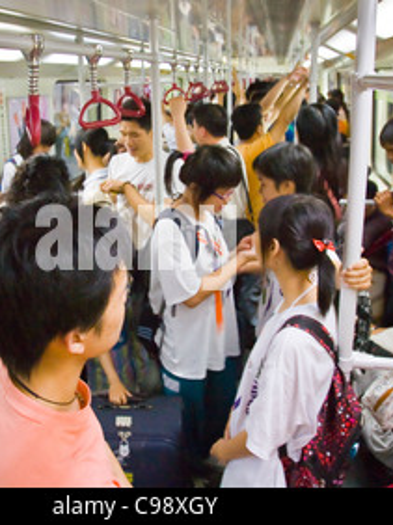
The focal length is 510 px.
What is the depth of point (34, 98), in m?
1.473
